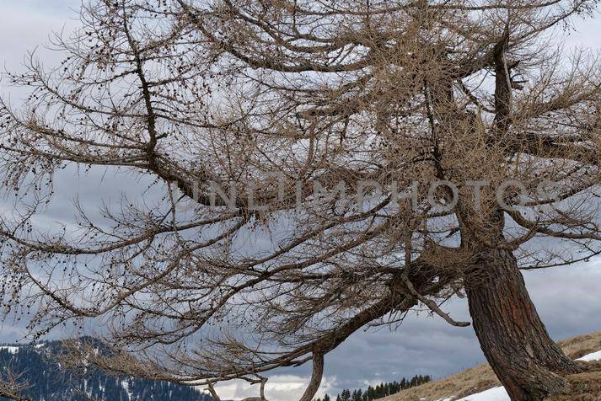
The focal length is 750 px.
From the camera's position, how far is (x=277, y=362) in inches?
386

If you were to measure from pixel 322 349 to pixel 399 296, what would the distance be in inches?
49.6

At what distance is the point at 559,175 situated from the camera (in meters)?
8.39

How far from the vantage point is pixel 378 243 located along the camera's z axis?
8.84 metres

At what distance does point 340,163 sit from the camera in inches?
321

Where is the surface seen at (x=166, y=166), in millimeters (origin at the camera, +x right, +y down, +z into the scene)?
(-1569, -411, 9098)

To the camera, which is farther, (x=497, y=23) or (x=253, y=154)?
(x=497, y=23)

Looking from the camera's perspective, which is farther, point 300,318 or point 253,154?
point 300,318

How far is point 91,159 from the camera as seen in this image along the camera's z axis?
9.16 m

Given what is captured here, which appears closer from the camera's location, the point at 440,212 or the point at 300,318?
the point at 440,212

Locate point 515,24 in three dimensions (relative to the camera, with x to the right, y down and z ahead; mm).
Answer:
(2963, -2424, 10138)

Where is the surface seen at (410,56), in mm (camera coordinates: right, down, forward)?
(1117, -1459, 7551)

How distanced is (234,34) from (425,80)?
9.96 feet

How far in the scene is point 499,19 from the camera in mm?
9912

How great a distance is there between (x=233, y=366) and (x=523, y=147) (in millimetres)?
4504

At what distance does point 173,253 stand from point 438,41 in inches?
159

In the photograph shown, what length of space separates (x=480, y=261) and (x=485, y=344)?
143cm

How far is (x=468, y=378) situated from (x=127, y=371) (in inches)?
500

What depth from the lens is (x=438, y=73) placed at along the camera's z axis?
26.0 feet

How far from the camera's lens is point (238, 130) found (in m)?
8.43

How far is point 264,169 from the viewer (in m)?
8.30
